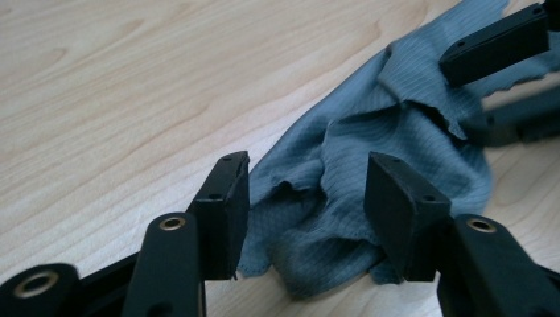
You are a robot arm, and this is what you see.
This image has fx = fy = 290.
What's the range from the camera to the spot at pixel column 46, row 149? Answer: 14.1 cm.
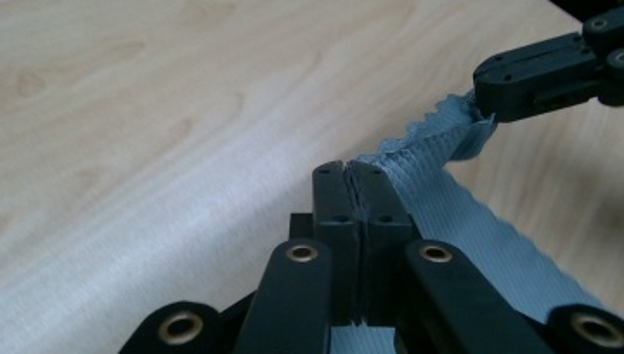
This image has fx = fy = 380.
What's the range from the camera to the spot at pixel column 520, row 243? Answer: 19.7 cm.
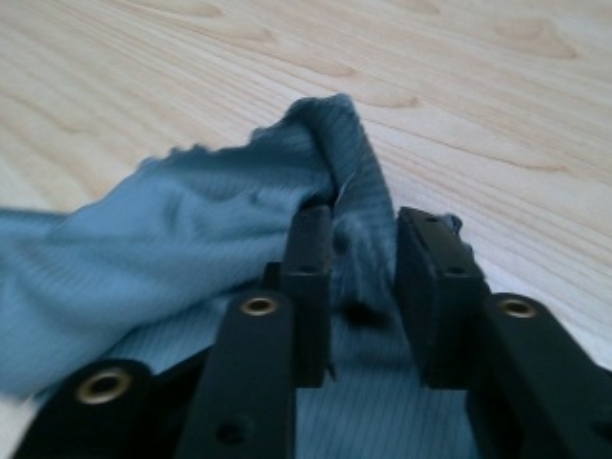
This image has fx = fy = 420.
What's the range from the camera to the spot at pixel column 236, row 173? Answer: 14.5 cm.
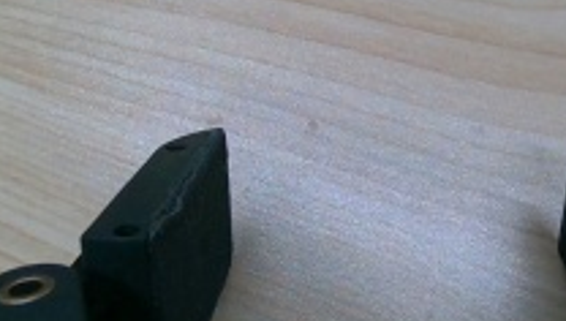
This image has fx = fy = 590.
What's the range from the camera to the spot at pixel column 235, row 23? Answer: 13.3 cm.
